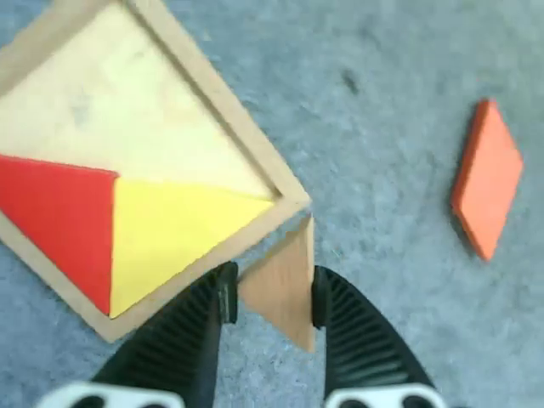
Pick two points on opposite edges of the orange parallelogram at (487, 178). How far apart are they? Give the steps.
Real size ≈ 2.8 cm
Edge pixels: (456, 170), (516, 187)
Size in pixels = √((516 − 456)² + (187 − 170)²) = 62 px
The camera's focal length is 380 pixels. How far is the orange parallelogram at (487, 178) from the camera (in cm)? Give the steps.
Distance from the camera = focal length × real size / size in pixels = 380 × 2.8 / 62 = 17.2 cm
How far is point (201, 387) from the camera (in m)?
0.078
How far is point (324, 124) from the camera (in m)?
0.174
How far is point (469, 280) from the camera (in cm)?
20.1
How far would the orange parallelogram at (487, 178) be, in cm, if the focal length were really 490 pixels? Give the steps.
Distance from the camera = focal length × real size / size in pixels = 490 × 2.8 / 62 = 22.1 cm
